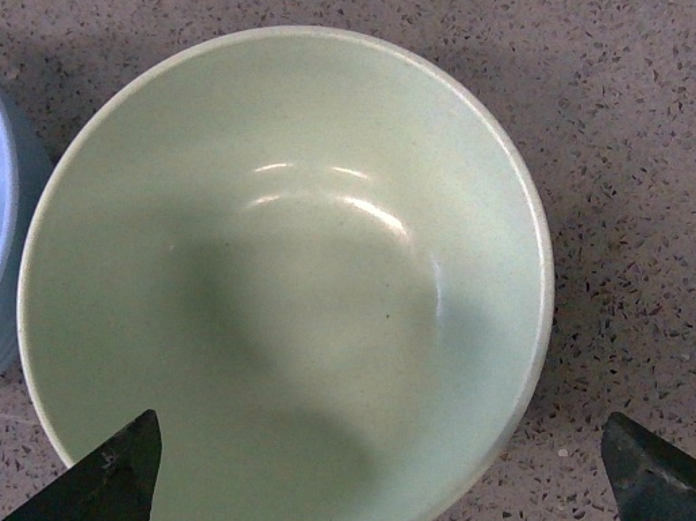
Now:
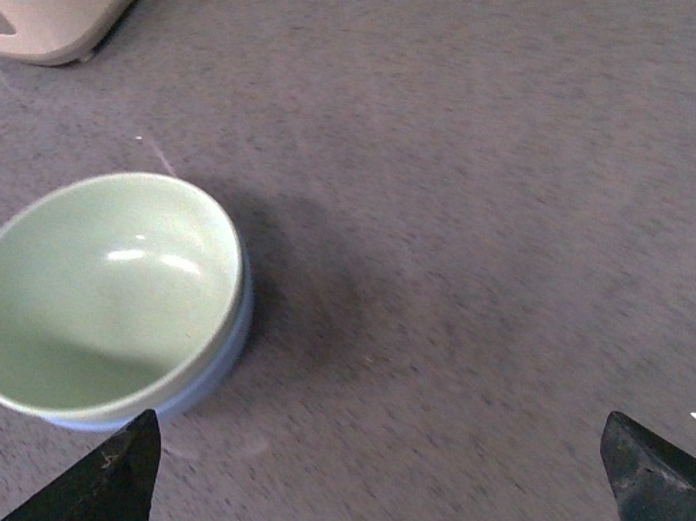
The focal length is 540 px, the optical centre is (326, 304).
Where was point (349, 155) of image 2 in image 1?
out of view
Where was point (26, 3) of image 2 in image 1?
out of view
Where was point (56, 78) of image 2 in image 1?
out of view
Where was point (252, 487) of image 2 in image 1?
hidden
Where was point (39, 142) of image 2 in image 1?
out of view
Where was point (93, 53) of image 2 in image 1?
out of view
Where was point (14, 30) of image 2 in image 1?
out of view
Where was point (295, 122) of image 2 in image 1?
out of view
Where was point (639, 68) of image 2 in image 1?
out of view
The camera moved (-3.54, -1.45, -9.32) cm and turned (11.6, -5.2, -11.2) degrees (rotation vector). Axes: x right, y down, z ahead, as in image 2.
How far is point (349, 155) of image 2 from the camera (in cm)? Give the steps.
Same point in image 1: out of view, so can't triangulate
Depth ≈ 34.4 cm
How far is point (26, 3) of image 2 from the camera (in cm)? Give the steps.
Same point in image 1: out of view, so can't triangulate
Depth ≈ 38.2 cm
